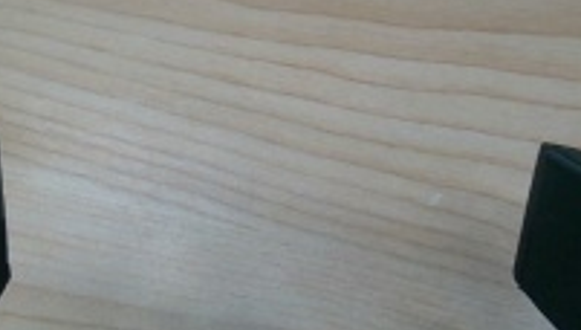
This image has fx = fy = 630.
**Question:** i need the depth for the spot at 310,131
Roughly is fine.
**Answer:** 148 mm

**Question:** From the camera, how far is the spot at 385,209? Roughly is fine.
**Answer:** 135 mm

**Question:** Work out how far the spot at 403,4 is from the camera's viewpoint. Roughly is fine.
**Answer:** 170 mm

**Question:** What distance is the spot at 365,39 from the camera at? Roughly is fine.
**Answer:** 164 mm

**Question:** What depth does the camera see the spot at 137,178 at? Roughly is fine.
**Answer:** 143 mm

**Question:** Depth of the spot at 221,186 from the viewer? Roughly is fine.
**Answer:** 141 mm

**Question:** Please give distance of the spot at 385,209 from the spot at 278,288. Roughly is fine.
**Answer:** 28 mm

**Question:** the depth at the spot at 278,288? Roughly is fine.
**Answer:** 126 mm

